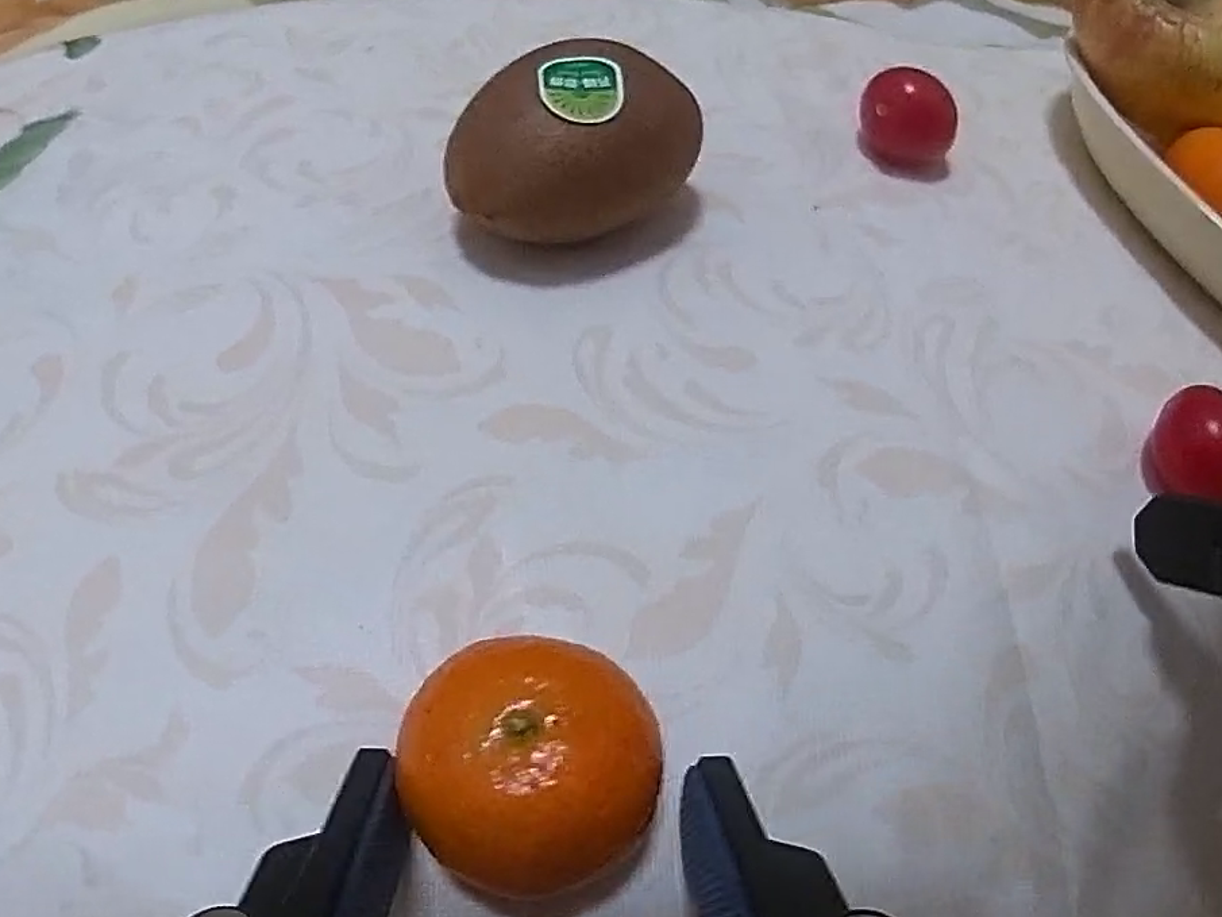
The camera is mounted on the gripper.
Input: Would the small mandarin make it through a 2 cm-wide passage? Return a boolean.
Output: False
Input: Find the distance between the small mandarin and the camera.
Output: 10.0 cm
